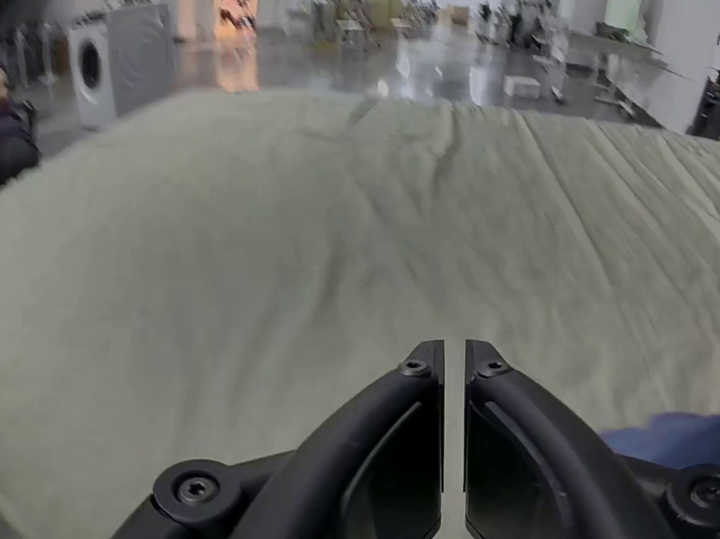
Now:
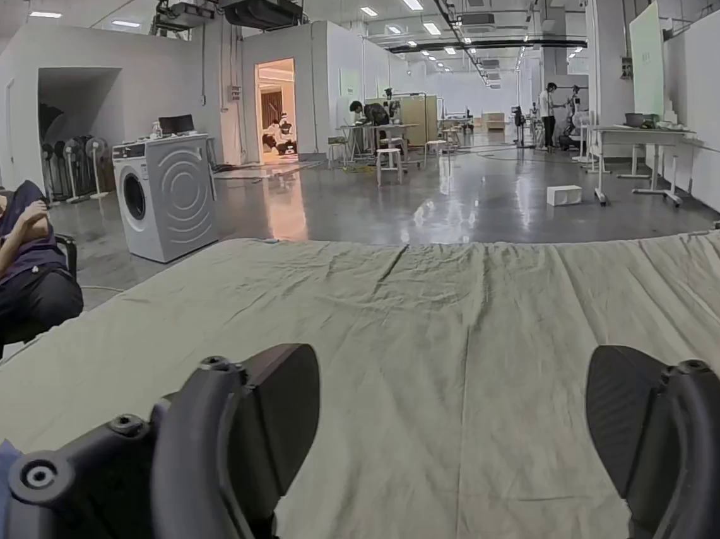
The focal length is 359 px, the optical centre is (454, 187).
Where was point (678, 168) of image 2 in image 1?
[638, 84]
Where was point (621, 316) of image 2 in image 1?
[580, 170]
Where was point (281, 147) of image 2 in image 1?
[237, 21]
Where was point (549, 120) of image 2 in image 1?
[516, 19]
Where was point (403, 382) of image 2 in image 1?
[379, 193]
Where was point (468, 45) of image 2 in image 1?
out of view
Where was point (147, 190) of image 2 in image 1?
[105, 56]
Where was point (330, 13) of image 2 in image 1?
out of view
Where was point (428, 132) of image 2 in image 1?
[391, 13]
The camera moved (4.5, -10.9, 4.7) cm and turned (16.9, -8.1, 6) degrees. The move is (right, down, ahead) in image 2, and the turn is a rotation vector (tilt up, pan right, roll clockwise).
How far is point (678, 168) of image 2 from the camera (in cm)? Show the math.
Match in image 1: (638, 84)
Lens distortion: too large to triangulate
Estimated depth: about 346.0 cm
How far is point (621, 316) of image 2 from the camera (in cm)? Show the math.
Match in image 1: (580, 170)
Lens distortion: too large to triangulate
Estimated depth: about 59.9 cm
